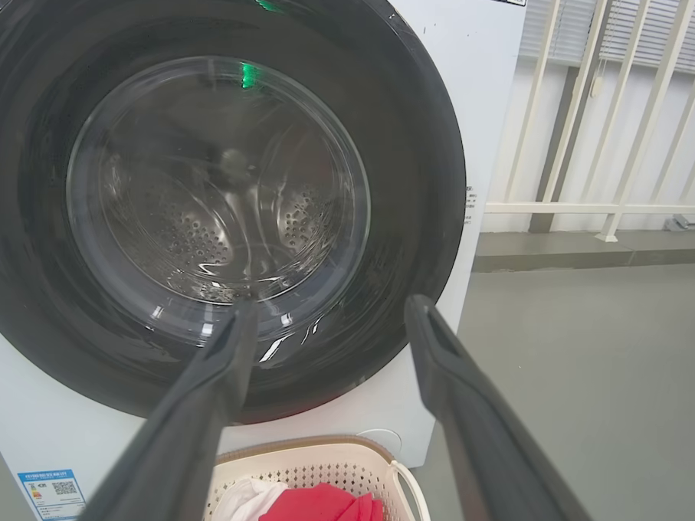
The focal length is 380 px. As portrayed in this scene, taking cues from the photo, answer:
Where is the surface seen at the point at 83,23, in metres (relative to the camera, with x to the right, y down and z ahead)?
(-0.201, -0.182, 0.273)

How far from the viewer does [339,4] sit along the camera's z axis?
0.298 m

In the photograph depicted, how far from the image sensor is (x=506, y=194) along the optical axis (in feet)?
5.202

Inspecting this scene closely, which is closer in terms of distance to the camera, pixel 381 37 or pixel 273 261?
pixel 381 37

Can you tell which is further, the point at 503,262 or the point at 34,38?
the point at 503,262

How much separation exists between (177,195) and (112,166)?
0.068 m

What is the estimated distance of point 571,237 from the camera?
1.748 m

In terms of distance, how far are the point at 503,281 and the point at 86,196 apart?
136.8 cm

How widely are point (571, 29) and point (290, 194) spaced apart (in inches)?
59.67

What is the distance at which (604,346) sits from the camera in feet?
3.509

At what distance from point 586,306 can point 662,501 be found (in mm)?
766

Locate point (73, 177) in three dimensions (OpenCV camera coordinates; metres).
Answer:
(-0.262, -0.080, 0.344)

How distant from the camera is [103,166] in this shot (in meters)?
0.361

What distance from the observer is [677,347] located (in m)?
1.083

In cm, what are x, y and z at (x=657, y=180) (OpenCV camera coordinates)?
(142.6, -36.9, 172.7)

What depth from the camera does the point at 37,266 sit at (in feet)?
1.104

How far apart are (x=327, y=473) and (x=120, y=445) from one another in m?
0.288

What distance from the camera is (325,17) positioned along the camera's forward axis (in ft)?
0.998

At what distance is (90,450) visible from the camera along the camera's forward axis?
0.452 m

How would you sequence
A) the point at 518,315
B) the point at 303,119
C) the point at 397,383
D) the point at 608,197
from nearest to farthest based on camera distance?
the point at 303,119, the point at 397,383, the point at 518,315, the point at 608,197

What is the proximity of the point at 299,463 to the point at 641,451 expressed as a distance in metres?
0.690

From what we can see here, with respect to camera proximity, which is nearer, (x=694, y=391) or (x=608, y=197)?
(x=694, y=391)

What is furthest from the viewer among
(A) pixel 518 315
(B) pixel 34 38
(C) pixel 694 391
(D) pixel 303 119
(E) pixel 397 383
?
(A) pixel 518 315
